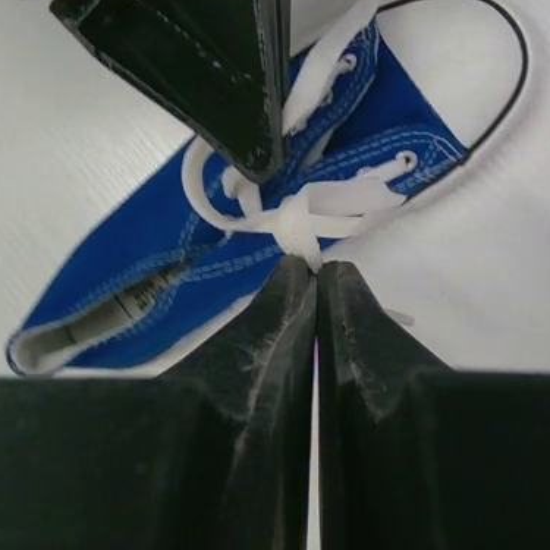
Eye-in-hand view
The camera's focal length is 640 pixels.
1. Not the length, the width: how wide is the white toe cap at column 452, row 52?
1.7 in
